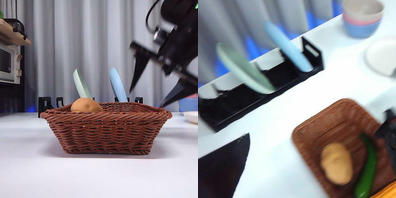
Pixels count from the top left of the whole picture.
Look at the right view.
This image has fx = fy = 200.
Prompt: What's the vertical misalignment between the gripper heading and the glossy green cucumber at column 367, row 167, seen in the wrist cam? Report lengths in mm.
Response: 227 millimeters down

Prompt: If I wanted my jaws lined up with the reddish-brown wicker basket at column 328, row 125, how far would I slide sideways? Report lengths in mm.
Response: 26 millimeters right

Prompt: Looking down from my wrist, is the tan potato at column 336, row 164 off to my left?
Response: no

Prompt: what depth is the reddish-brown wicker basket at column 328, row 125 at
Report lengths in mm.
Response: 540 millimeters

Prompt: Based on this wrist cam shot, is the glossy green cucumber at column 367, row 167 left of where the TCP is now?
Response: no

Prompt: Distance from the jaw tips to the tan potato at column 336, row 164 along the approach axis? Report lengths in mm.
Response: 231 millimeters

